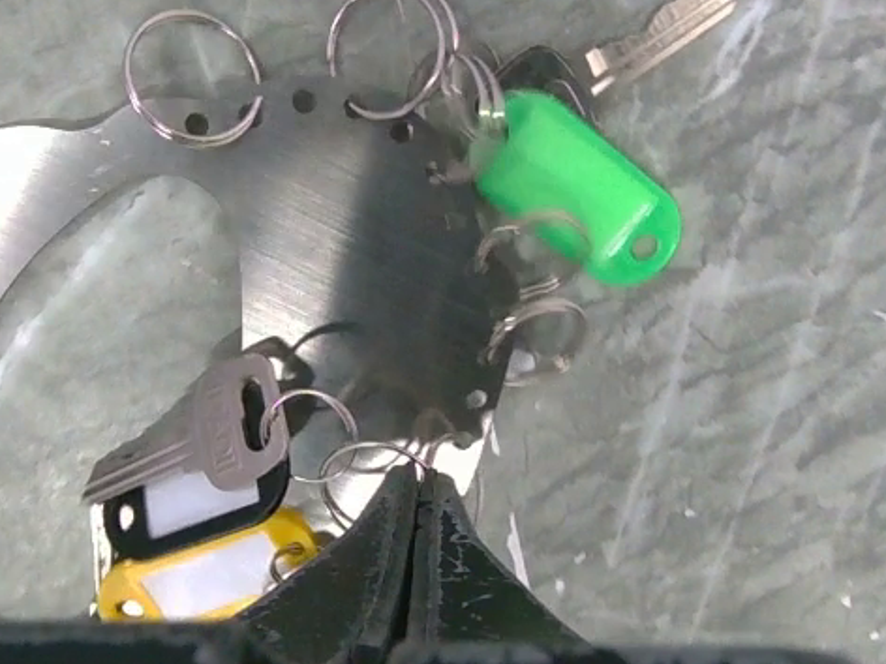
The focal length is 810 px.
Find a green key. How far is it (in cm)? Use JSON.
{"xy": [556, 169], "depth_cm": 15.3}
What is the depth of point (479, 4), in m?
0.15
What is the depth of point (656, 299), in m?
0.17
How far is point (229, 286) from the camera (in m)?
0.16
